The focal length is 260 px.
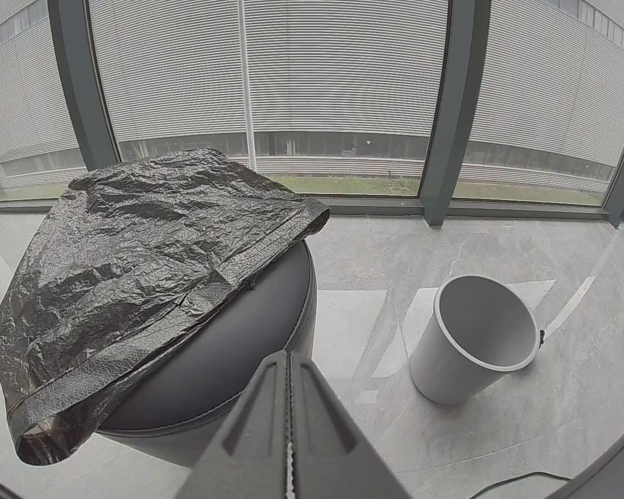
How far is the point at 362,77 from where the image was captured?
2.608 feet

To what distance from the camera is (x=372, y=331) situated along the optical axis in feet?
2.281

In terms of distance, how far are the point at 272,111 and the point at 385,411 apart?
3.158ft

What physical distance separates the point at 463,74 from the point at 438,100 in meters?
0.161

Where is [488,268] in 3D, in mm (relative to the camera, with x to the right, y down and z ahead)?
(645, 80, 873)

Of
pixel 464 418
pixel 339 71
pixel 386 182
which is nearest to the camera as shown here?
pixel 464 418

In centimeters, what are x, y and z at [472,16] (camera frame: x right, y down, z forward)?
(52.3, -69.1, 55.0)

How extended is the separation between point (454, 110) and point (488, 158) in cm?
38.1

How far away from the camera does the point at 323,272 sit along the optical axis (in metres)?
0.847

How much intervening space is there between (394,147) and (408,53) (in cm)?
35.8

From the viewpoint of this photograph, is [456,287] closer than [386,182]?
Yes

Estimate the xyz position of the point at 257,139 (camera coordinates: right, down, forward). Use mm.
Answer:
(-203, -412, 914)

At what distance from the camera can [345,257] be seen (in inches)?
35.63

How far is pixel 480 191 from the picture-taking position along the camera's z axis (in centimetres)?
110.6

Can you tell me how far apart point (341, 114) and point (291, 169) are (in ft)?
0.950

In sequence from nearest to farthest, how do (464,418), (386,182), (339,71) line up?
(464,418), (339,71), (386,182)

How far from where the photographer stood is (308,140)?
0.932 metres

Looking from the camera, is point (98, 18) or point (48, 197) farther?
point (48, 197)

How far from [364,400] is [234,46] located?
3.570 ft

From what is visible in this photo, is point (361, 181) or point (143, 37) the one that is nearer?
point (143, 37)

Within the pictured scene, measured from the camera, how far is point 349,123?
898mm

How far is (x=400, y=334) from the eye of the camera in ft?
2.259

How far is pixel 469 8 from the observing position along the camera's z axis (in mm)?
545
